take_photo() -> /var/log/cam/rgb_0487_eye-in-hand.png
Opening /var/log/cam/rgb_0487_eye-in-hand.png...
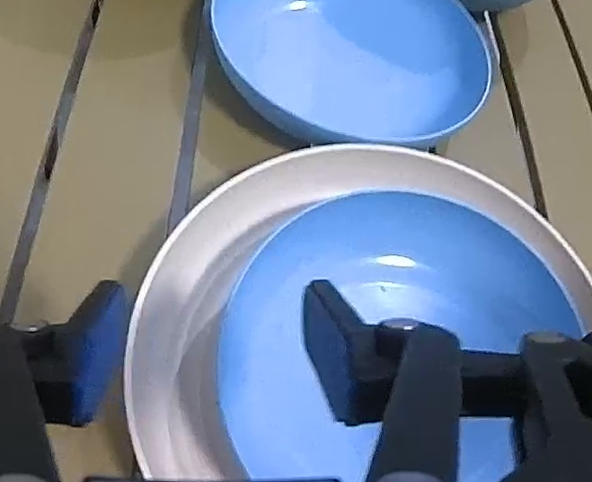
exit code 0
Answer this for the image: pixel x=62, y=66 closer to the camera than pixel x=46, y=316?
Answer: nope
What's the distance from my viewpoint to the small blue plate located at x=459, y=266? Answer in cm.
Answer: 26.8
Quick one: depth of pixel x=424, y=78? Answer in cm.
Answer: 34.4
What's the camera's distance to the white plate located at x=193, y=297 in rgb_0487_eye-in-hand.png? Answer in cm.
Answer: 23.8
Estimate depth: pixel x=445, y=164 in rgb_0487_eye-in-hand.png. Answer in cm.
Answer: 28.0
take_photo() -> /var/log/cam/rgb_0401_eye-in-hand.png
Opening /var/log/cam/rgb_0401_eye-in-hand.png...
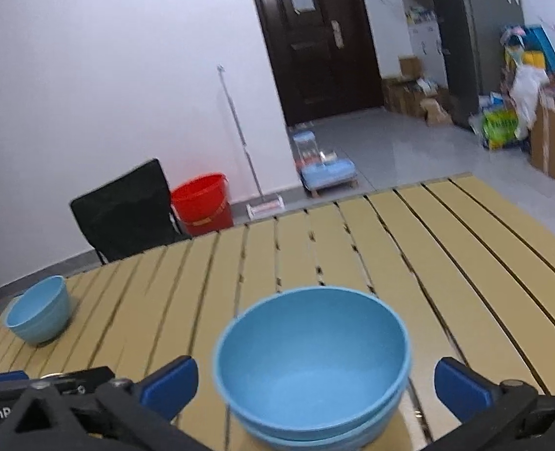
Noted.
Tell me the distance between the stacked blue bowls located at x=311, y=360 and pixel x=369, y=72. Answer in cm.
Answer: 409.3
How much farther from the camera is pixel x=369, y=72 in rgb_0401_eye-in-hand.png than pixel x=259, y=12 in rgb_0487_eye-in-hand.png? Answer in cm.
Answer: 347.1
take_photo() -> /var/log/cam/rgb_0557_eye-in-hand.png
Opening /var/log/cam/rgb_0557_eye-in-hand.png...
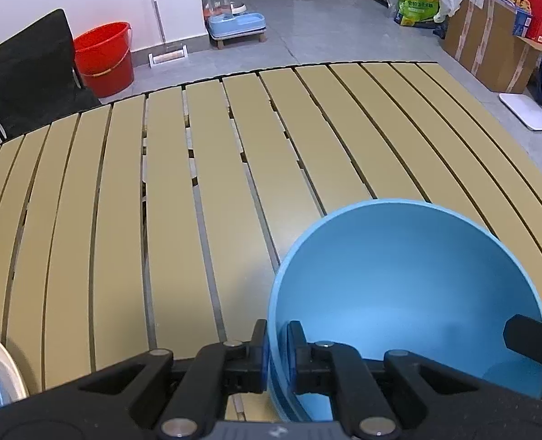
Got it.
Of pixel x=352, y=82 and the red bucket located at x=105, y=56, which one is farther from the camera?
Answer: red bucket located at x=105, y=56
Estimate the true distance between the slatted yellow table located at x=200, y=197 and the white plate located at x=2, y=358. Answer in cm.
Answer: 26.1
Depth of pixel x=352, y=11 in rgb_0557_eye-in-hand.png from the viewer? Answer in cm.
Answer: 204.0
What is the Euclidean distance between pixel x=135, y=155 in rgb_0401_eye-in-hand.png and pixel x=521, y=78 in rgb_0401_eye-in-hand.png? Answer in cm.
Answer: 211.8
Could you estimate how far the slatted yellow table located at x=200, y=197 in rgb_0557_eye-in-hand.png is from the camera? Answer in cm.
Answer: 34.7
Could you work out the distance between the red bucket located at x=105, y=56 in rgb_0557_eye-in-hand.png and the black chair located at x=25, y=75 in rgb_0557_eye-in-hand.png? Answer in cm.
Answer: 57.2
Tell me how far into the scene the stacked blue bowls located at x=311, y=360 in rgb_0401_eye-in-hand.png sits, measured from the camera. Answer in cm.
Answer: 29.9
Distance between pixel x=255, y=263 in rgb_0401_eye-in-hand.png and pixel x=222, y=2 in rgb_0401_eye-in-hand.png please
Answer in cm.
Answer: 158.6
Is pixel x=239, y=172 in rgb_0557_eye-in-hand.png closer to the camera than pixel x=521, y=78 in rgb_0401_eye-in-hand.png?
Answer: yep
